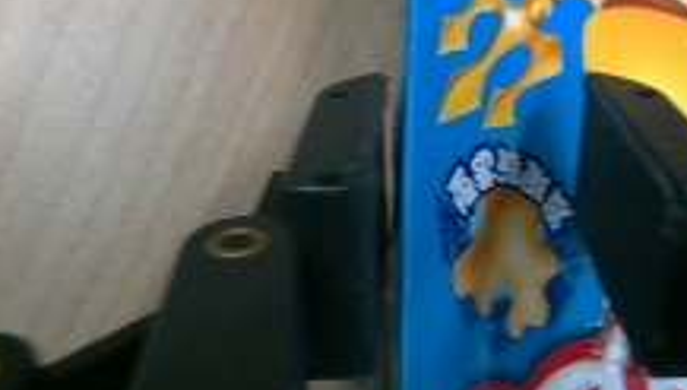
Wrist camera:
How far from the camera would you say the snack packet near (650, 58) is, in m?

0.115

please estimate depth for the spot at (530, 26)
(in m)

0.113

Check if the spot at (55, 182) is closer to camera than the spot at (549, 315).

No.

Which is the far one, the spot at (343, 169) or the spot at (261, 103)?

spot at (261, 103)

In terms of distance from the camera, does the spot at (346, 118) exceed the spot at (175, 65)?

No.

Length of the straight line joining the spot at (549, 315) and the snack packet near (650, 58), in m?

0.052

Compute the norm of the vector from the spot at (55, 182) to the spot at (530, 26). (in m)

0.085

